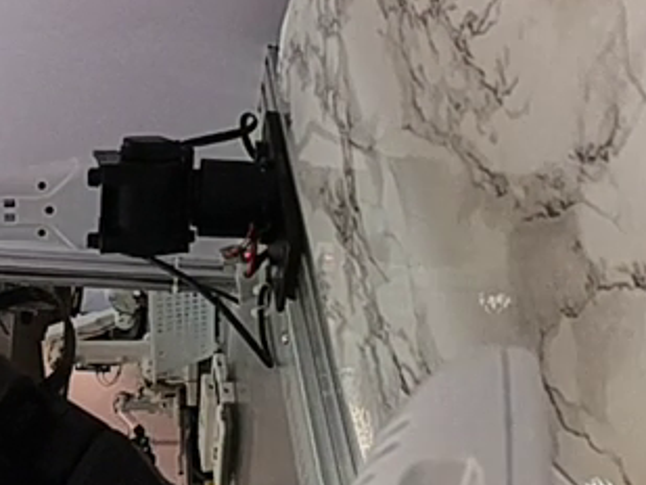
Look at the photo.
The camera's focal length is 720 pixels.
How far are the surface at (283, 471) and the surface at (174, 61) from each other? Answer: 16.9 inches
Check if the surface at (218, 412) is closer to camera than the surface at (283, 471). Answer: no
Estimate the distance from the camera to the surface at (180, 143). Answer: 21.4 inches
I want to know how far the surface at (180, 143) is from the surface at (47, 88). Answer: 10.8 inches
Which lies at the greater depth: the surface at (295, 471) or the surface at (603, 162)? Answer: the surface at (295, 471)
